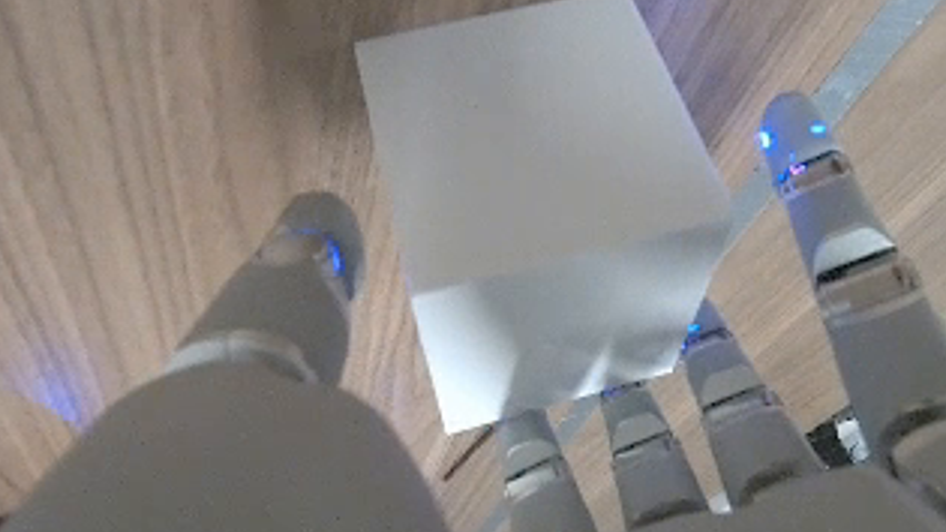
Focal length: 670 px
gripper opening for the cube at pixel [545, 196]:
6.5 cm.
